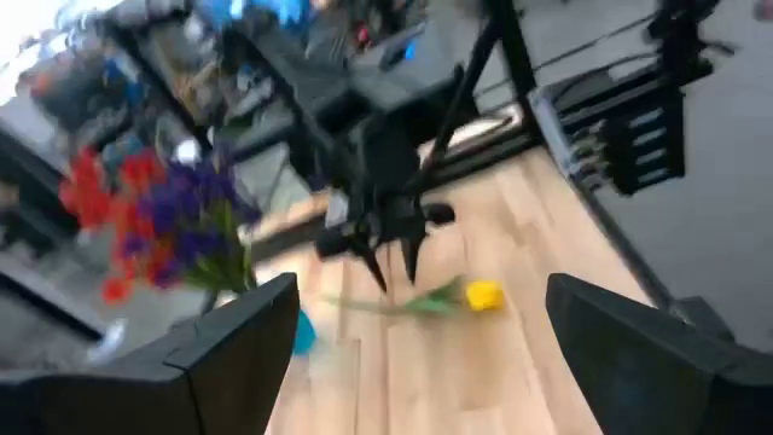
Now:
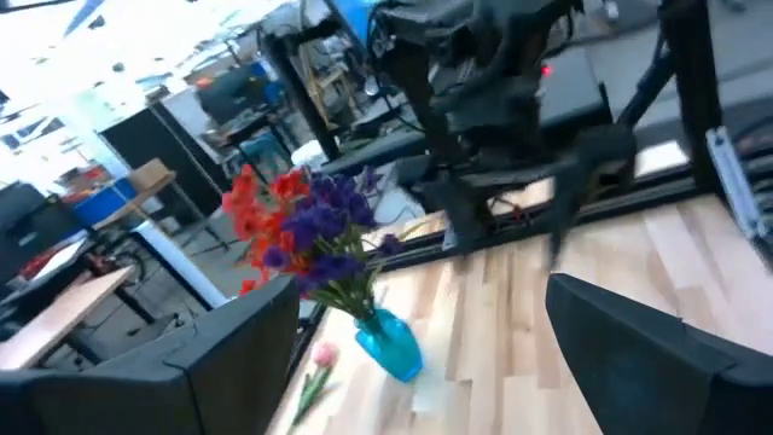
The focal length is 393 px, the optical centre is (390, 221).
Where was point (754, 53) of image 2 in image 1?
[578, 38]
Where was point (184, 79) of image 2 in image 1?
[10, 81]
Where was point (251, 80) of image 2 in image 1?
[104, 83]
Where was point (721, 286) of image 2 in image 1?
[548, 217]
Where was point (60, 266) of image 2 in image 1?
out of view
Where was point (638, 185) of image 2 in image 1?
[485, 144]
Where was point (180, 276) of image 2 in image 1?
[42, 312]
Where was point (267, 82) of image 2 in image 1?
[125, 85]
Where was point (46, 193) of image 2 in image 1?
out of view
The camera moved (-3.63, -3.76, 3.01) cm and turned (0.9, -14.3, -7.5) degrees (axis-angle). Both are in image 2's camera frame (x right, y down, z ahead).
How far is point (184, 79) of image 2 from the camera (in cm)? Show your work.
In image 1: (10, 81)
Lens distortion: small
Without the rotation = (10, 81) rotated by (-0.9, 14.3, 7.5) degrees = (183, 76)
Shift in y = 76 - 79 = -3 px, too small to triangulate
Depth by eye ≈ 483.9 cm
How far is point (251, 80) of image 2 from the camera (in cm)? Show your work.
In image 1: (104, 83)
Lens distortion: small
Without the rotation = (104, 83) rotated by (-0.9, 14.3, 7.5) degrees = (251, 81)
Shift in y = 81 - 80 = 1 px, too small to triangulate
Depth by eye ≈ 436.7 cm
